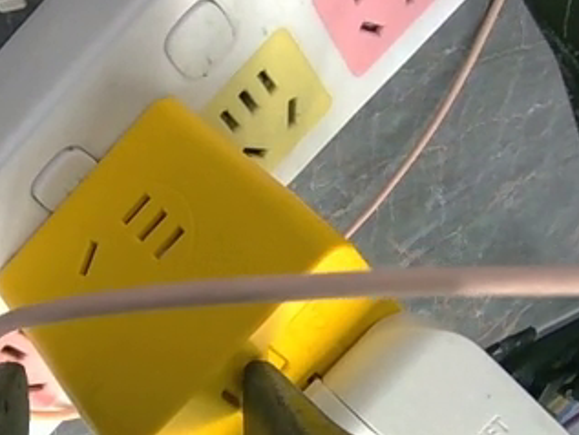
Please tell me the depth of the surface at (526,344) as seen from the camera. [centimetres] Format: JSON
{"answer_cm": 50.3}

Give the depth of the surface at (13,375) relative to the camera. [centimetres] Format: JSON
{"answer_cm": 12.4}

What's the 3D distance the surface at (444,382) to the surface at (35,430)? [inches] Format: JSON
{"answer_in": 4.5}

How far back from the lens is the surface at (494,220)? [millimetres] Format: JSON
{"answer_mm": 379}

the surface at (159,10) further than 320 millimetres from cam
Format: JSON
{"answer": false}

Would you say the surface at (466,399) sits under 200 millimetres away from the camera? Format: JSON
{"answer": true}

